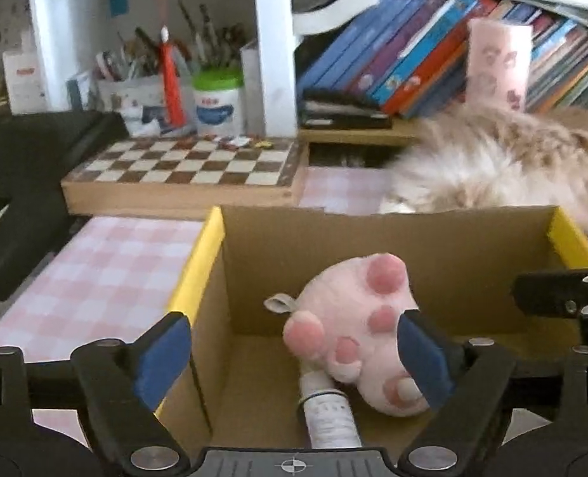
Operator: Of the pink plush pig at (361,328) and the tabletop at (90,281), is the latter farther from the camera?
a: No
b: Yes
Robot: b
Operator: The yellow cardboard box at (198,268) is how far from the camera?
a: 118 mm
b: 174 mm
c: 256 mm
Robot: c
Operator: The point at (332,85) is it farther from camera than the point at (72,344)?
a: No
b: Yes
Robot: b
